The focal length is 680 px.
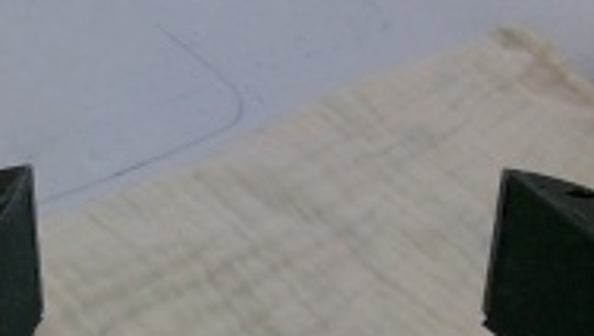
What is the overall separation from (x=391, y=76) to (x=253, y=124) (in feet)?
0.265

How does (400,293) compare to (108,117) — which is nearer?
(400,293)

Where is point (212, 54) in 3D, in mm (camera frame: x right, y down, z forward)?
(-38, -50, 299)

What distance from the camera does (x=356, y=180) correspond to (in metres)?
0.253

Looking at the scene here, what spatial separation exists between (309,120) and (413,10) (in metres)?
0.153

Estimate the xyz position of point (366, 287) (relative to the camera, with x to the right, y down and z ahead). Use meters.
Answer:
(0.020, 0.037, 0.214)

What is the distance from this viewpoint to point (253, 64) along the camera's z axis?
11.88 inches

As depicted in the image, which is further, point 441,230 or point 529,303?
point 441,230

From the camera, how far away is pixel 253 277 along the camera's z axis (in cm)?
20.1

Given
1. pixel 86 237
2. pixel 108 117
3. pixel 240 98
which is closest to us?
pixel 86 237

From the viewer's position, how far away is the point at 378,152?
27.2cm

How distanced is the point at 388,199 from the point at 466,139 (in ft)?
0.212

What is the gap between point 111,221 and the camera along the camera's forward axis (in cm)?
19.4

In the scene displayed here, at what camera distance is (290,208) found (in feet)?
0.755

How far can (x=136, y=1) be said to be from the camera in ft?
1.043

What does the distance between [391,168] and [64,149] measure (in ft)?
0.398

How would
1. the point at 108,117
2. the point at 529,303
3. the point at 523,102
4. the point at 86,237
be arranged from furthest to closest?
1. the point at 523,102
2. the point at 108,117
3. the point at 86,237
4. the point at 529,303

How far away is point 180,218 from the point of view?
0.683 ft

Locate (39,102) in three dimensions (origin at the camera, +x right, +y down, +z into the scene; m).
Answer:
(-0.094, -0.024, 0.239)

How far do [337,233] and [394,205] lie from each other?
1.20 inches

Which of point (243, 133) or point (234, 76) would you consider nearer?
point (243, 133)

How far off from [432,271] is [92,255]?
0.360 feet

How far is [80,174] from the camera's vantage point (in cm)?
21.6
